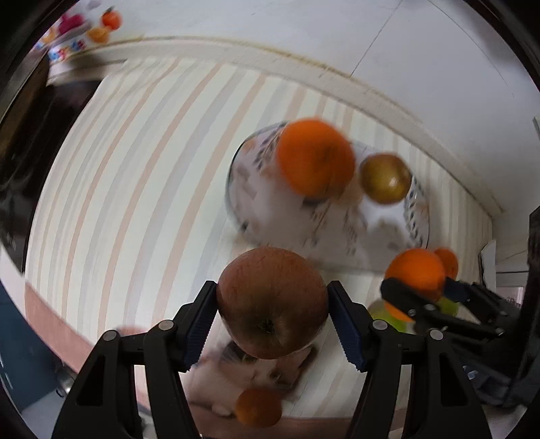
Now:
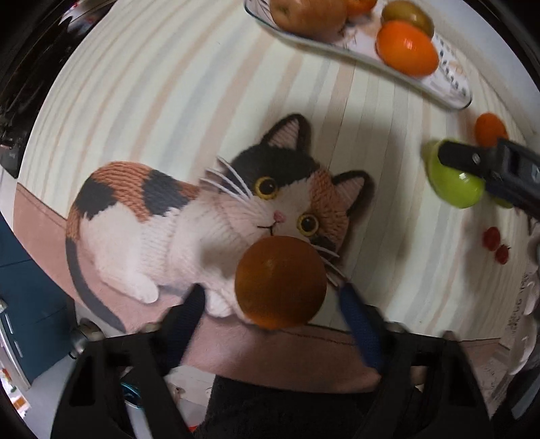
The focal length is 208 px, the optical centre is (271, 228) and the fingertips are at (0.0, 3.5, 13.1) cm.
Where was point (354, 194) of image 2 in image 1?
[303, 357]
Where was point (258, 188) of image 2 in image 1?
[243, 359]
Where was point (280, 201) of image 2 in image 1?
[257, 365]
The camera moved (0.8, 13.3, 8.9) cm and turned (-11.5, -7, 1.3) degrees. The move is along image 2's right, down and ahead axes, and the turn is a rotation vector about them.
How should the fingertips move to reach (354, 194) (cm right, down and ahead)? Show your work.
Match in image 1: (303, 357)
Lens distortion: too large to triangulate
Estimated depth ≈ 14.3 cm
Right of the camera ≈ 6.1 cm
Down from the camera ≈ -2.5 cm
Offset = (right, down, depth) − fingertips = (6.1, -2.5, 14.3) − (0.0, 3.5, 13.1) = (6.1, -6.0, 1.2) cm
Between the fingers? no
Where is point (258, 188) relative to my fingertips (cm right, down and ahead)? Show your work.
Match in image 1: (243, 359)
Lens distortion: too large to triangulate
Estimated depth ≈ 14.1 cm
Right of the camera = (x − centre x) × depth ÷ focal length = (258 − 271) × 14.1 ÷ 208 = -0.9 cm
Down from the camera = (y − centre y) × depth ÷ focal length = (188 − 228) × 14.1 ÷ 208 = -2.7 cm
Offset = (right, down, depth) − fingertips = (-0.9, -2.7, 14.1) − (0.0, 3.5, 13.1) = (-0.9, -6.2, 1.0) cm
Between the fingers? no
